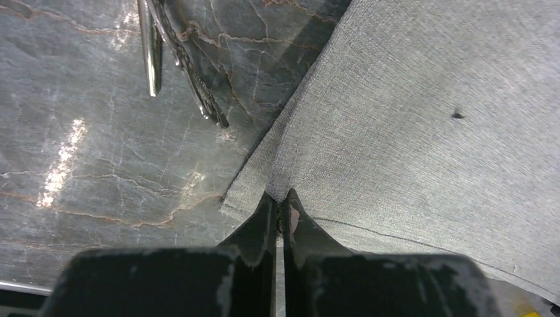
| depth margin pixel 84,214 over pixel 21,170 | 2.5 centimeters |
| pixel 279,113 depth estimate | 14.2 centimeters |
| depth to pixel 465,300 | 3.0 centimeters |
| range to pixel 152,179 | 15.7 centimeters |
| depth at pixel 305,69 | 12.9 centimeters |
| pixel 420,78 z distance from camera | 13.9 centimeters |
| line length pixel 420,78 to pixel 465,300 | 13.1 centimeters |
